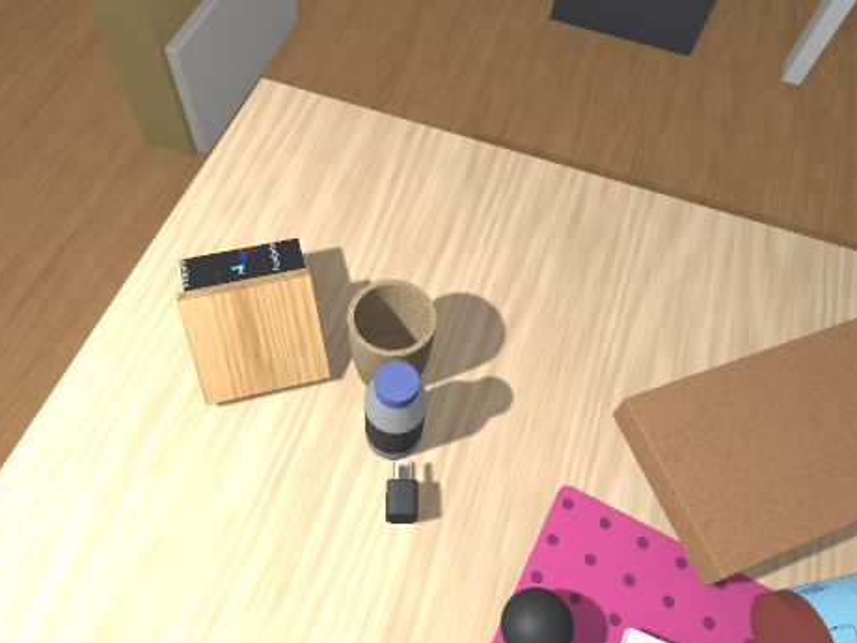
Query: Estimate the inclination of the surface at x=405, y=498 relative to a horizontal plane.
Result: About 3°.
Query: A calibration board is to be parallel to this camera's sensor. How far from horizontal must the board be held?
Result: About 30°.
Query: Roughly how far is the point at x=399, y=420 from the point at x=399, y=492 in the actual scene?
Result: About 6 cm.
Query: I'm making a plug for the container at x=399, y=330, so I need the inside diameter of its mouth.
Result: About 6 cm.
